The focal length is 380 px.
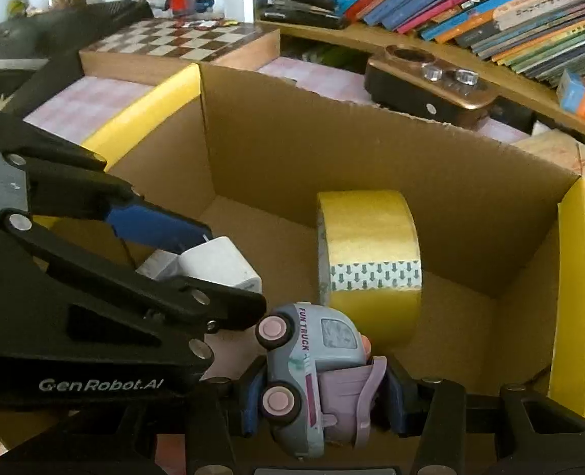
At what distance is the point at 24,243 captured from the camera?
79 millimetres

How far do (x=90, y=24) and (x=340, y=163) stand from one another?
633 millimetres

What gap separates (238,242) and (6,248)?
204 millimetres

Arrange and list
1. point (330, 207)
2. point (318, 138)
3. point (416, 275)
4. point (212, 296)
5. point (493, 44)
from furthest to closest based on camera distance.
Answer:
point (493, 44) > point (318, 138) > point (330, 207) > point (416, 275) > point (212, 296)

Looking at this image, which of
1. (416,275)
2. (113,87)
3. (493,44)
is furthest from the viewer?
(113,87)

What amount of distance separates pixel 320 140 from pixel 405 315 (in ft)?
0.36

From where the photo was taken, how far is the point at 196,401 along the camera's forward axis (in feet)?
0.28

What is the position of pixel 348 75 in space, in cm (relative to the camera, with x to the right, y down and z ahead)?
(6.7, -21.0, 45.7)

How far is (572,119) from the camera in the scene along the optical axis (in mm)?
359

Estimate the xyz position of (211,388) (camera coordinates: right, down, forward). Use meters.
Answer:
(-0.022, 0.039, 0.093)

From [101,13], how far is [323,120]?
0.66 m

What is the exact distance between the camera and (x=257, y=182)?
0.27 metres

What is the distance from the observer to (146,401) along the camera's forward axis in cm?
8.2

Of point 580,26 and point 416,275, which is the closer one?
point 416,275

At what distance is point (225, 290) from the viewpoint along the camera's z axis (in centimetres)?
13.7

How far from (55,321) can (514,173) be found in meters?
0.20

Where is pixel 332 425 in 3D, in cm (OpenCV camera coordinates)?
(1.2, 6.0, 11.0)

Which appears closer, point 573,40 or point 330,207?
point 330,207

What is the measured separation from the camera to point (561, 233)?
0.15 metres

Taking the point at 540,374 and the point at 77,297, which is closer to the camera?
the point at 77,297

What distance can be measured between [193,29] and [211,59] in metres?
0.14

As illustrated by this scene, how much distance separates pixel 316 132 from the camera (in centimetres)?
21.4

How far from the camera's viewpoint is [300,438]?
10.7cm
